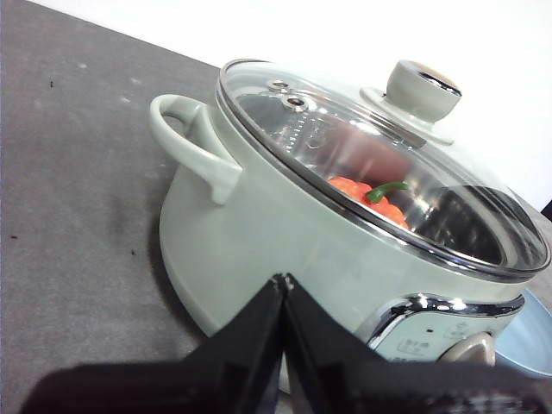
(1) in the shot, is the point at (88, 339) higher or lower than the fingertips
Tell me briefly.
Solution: In the shot, the point at (88, 339) appears lower than the fingertips.
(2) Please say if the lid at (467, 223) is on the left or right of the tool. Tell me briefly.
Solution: From what I can see, right.
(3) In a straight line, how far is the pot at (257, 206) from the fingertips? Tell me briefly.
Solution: It's 6.5 centimetres.
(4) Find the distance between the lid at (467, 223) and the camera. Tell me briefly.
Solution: I'd say 29.7 centimetres.
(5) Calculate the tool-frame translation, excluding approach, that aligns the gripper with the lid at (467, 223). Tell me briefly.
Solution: The gripper should go 13.9 centimetres right and 4.4 centimetres down.
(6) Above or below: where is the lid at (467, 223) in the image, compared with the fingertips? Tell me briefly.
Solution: In the image, the lid at (467, 223) is above the fingertips.
